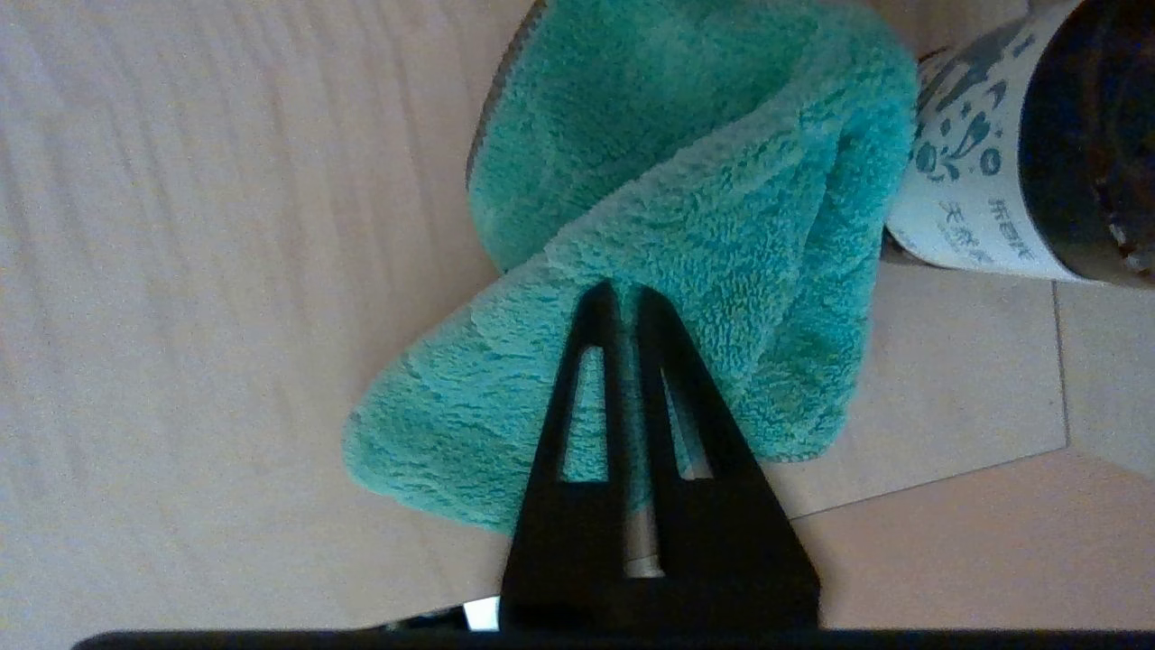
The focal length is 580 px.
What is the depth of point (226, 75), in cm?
19.0
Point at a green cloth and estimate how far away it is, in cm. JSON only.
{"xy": [691, 159], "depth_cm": 12.5}
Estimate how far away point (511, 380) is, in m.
0.163
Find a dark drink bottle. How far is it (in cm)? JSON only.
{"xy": [1024, 201], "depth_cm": 11.3}
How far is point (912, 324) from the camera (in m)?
0.208
